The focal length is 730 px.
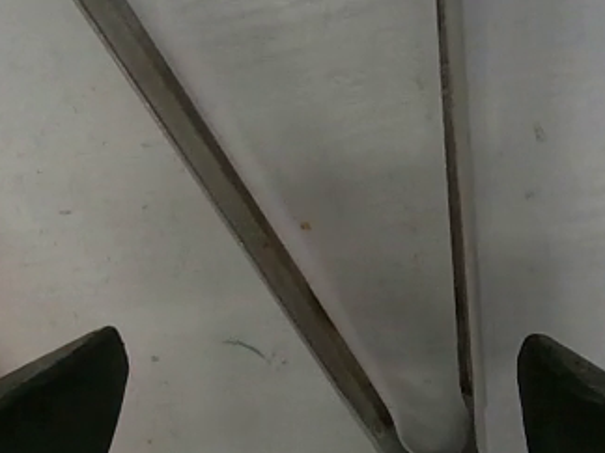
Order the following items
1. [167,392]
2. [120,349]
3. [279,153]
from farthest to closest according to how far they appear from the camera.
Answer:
[167,392] → [279,153] → [120,349]

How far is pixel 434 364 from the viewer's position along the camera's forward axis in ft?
0.61

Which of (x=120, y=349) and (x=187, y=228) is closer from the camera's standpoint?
(x=120, y=349)

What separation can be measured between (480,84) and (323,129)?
0.04 meters

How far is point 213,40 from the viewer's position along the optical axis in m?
0.17

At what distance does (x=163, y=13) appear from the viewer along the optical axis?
0.17m

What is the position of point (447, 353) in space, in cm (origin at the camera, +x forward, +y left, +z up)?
(18.4, -3.7, -3.3)

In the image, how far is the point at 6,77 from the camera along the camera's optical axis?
0.597 ft

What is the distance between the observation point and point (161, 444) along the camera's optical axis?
20.8cm

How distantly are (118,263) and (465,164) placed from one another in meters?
0.09

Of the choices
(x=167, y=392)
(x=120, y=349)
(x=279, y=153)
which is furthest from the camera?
(x=167, y=392)

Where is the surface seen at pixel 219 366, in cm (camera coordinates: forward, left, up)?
(19.7, 2.2, -3.8)

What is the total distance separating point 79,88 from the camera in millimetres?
180

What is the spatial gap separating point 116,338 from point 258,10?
7.8 cm

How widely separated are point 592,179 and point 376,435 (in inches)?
3.45

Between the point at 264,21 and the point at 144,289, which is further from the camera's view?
the point at 144,289

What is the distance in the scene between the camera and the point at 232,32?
169 millimetres

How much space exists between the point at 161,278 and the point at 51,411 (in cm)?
7.6

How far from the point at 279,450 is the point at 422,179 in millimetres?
87

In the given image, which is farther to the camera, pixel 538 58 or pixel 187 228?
pixel 187 228

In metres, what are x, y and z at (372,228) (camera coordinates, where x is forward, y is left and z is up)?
(0.178, -0.017, -0.001)

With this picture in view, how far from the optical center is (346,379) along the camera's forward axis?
192 mm

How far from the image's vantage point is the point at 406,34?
0.16 m
